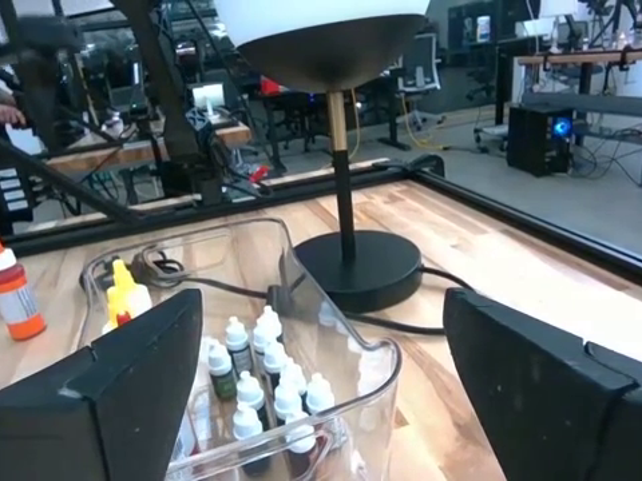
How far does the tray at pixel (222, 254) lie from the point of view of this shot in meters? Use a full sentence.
The depth of the tray at pixel (222, 254) is 0.59 m.

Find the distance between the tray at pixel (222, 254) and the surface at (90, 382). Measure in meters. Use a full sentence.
The vector from the tray at pixel (222, 254) to the surface at (90, 382) has a length of 0.53 m.

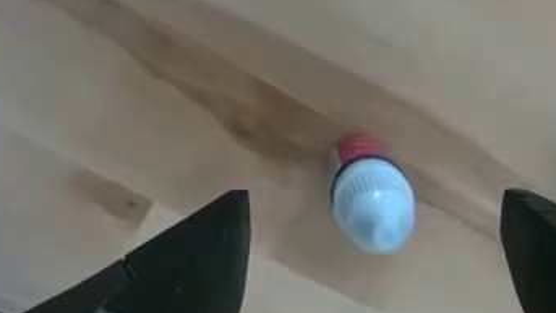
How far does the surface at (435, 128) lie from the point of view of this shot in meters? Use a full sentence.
The depth of the surface at (435, 128) is 0.14 m.

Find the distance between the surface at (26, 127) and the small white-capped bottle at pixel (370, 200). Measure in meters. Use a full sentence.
The vector from the surface at (26, 127) to the small white-capped bottle at pixel (370, 200) has a length of 0.09 m.

